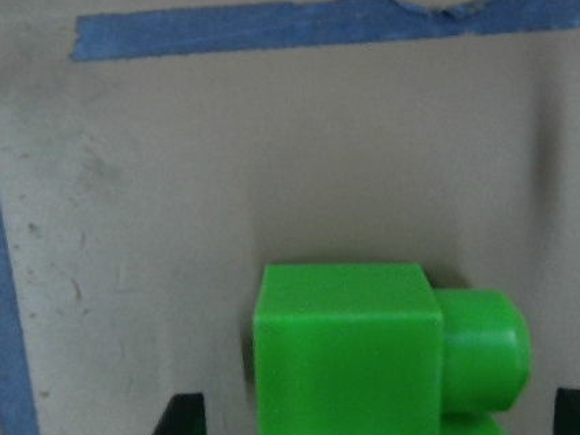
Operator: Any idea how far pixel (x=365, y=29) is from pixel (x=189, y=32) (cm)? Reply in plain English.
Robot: The 3D distance between pixel (x=365, y=29) and pixel (x=189, y=32) comes to 4.0 centimetres.
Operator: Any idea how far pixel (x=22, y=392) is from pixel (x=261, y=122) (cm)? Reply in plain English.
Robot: The 3D distance between pixel (x=22, y=392) and pixel (x=261, y=122) comes to 9.4 centimetres.
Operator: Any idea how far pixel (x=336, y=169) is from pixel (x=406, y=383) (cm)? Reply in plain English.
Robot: The 3D distance between pixel (x=336, y=169) and pixel (x=406, y=383) comes to 5.1 centimetres.
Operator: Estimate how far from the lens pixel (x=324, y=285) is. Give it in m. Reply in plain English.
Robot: In camera coordinates, pixel (x=324, y=285) has a depth of 0.140 metres.
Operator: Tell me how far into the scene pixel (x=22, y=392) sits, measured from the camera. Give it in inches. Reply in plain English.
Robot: The estimated depth of pixel (x=22, y=392) from the camera is 6.7 inches.
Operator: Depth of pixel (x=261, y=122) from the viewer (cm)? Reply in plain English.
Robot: The camera sees pixel (x=261, y=122) at a depth of 14.7 centimetres.
